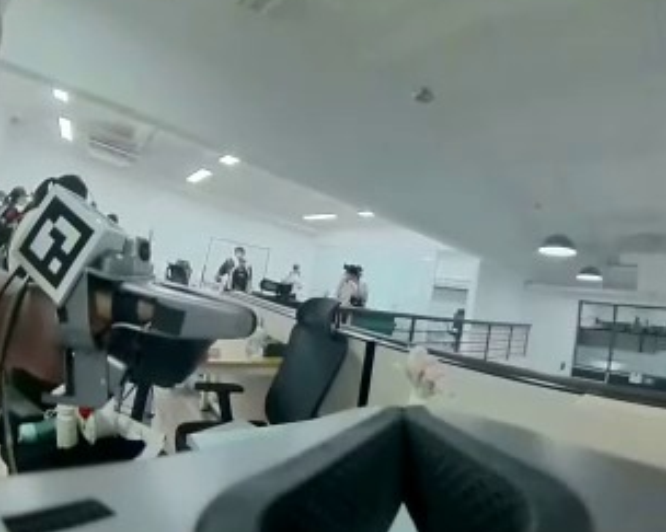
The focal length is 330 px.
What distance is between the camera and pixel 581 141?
3202 mm

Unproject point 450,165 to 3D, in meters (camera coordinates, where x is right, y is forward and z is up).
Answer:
(1.651, 4.362, 1.453)

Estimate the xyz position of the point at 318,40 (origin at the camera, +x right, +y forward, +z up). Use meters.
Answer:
(-0.225, 2.886, 2.218)

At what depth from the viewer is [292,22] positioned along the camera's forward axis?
270.6 centimetres

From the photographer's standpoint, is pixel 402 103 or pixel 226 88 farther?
pixel 402 103

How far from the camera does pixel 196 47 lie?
7.681 feet

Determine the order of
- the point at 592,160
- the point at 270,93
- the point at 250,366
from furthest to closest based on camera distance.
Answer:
the point at 592,160 → the point at 270,93 → the point at 250,366

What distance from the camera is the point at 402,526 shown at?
496mm

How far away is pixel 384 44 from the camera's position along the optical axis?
2.806 meters

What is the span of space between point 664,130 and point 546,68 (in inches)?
69.51

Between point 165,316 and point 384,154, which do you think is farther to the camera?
point 384,154

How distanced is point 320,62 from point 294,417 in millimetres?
3095

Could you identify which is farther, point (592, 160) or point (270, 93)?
point (592, 160)

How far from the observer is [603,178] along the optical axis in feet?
12.133

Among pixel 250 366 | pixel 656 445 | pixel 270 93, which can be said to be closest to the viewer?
pixel 656 445

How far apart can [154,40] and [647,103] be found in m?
4.658

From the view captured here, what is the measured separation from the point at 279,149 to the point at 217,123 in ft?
2.038

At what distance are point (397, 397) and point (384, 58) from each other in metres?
3.185

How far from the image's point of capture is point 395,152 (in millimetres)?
3790

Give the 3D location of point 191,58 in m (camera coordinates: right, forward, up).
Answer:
(-1.203, 2.352, 1.625)

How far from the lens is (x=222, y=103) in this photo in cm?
259.8

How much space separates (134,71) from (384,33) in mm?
2167

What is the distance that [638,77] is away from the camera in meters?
1.986
